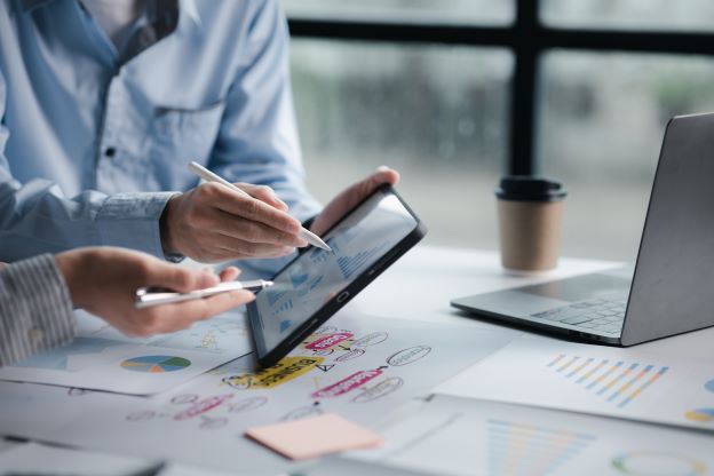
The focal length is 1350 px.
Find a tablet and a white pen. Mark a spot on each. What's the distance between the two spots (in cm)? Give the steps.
Tablet: at (332, 272), depth ≈ 123.9 cm
White pen: at (230, 185), depth ≈ 127.7 cm
Gap in the image plane ≈ 12.6 cm
Depth gap = 127.7 - 123.9 = 3.8 cm
Total distance = sqrt(gap in the image plane^2 + depth gap^2) = sqrt(12.6^2 + 3.8^2) = 13.2 cm
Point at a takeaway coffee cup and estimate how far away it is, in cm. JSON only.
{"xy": [530, 222], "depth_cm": 151.3}
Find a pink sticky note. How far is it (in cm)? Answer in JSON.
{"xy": [314, 436], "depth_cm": 104.4}
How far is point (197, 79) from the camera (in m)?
1.660
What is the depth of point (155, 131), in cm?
163.8
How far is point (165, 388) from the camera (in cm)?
113.6
